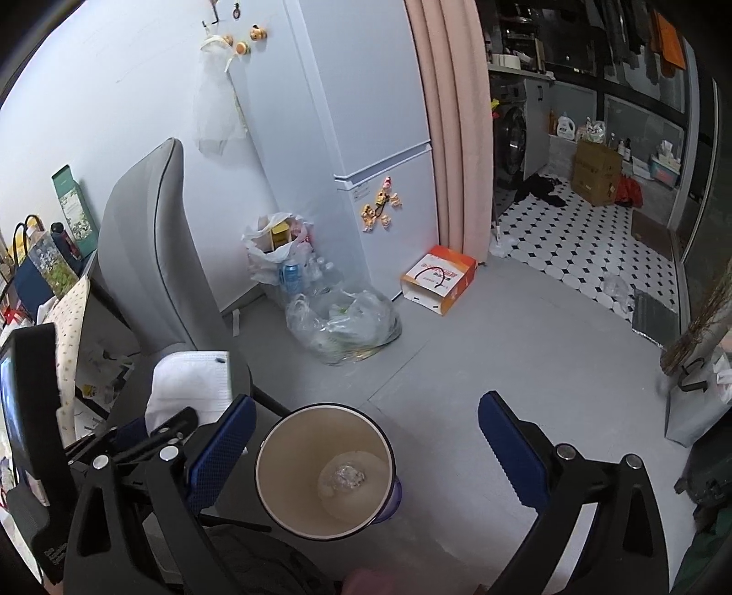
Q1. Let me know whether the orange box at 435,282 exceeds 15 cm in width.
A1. Yes

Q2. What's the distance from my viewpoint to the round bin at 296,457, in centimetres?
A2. 51.7

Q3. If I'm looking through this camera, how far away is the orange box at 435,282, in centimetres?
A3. 106.8

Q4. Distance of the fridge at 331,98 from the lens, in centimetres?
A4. 56.4

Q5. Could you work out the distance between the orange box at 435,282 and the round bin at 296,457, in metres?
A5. 0.809

